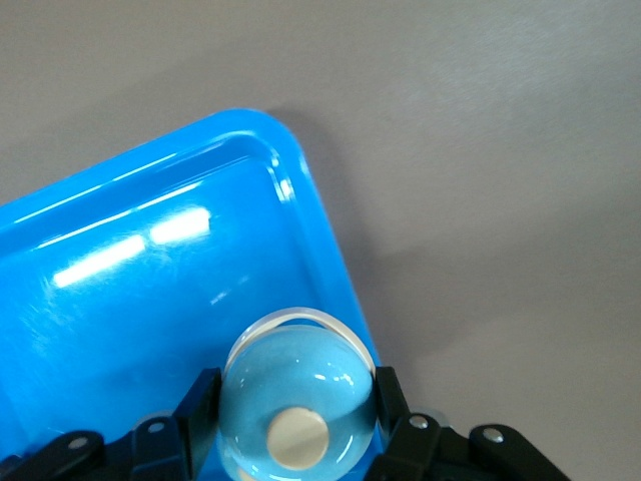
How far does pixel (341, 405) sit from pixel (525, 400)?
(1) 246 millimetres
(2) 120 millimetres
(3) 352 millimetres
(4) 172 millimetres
4
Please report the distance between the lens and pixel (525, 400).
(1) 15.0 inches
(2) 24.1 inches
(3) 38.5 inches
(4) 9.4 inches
4
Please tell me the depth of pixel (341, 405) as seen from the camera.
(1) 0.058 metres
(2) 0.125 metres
2
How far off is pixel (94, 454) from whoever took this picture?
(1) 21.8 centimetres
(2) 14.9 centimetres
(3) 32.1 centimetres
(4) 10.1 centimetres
4
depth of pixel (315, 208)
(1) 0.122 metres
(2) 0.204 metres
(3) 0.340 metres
2
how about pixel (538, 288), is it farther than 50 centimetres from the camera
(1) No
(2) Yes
1
